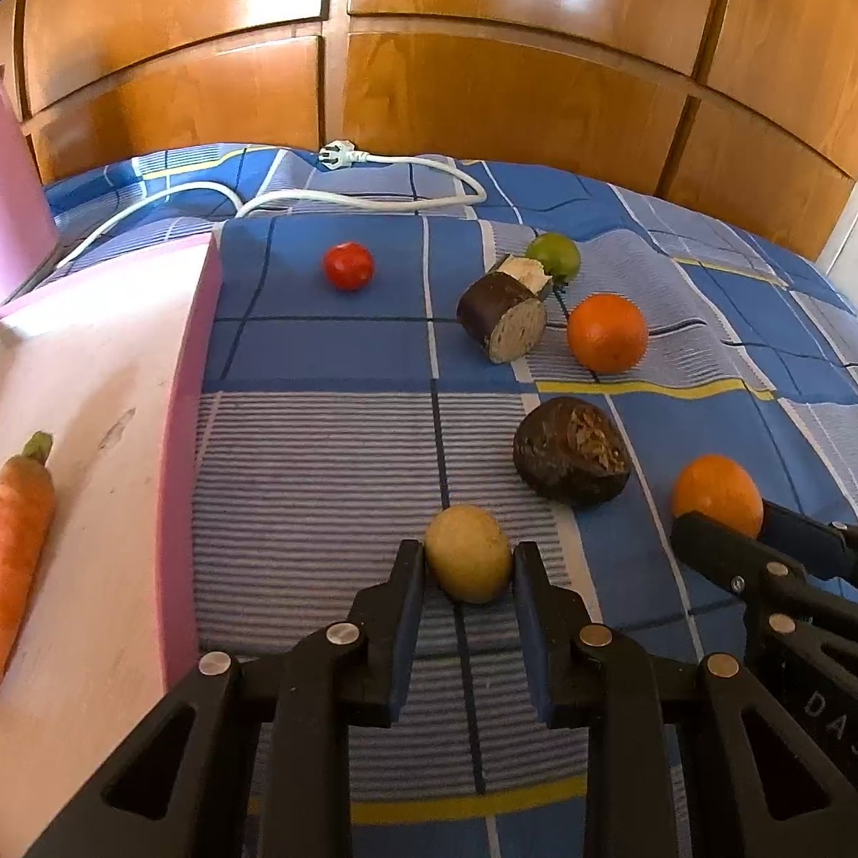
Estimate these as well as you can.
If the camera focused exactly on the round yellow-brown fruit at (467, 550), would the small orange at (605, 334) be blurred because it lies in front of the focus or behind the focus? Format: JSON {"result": "behind the focus"}
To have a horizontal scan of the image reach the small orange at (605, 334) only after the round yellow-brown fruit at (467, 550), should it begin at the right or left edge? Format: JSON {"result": "left"}
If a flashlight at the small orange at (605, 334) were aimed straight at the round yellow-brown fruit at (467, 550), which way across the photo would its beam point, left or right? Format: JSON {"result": "left"}
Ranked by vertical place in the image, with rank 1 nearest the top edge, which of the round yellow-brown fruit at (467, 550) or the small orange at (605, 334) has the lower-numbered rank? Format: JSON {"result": "the small orange"}
